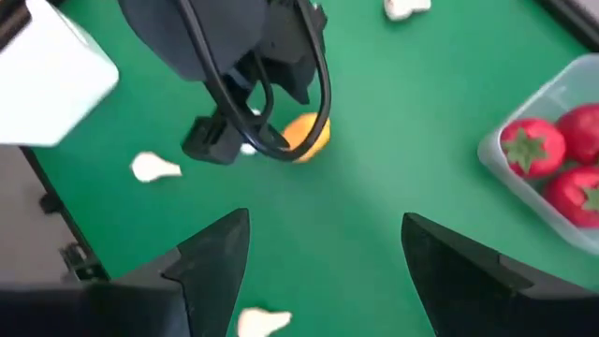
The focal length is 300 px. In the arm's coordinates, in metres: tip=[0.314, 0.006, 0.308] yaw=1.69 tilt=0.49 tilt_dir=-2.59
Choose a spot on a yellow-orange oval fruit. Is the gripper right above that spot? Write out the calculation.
Yellow-orange oval fruit: at (296, 131)
Spot straight below the gripper: (358, 203)
Gap right in the image ≈ -0.077 m
Gap up in the image ≈ 0.093 m
Image right, in the arm's axes = (cos(yaw), sin(yaw)) = (cos(1.69), sin(1.69)) = (-0.119, 0.993)
Image up, in the arm's axes = (-sin(yaw), cos(yaw)) = (-0.993, -0.119)
Move = gap right × image right + gap up × image up = -0.077 × (-0.119, 0.993) + 0.093 × (-0.993, -0.119) = (-0.083, -0.088) m
Goal = tip + move = (0.314, 0.006) + (-0.083, -0.088) = (0.231, -0.082) m
Distance to move = √((-0.083)² + (-0.088)²) = 0.121 m
Lined up (within 0.02 m)? 0.121 ≥ 0.02, so no
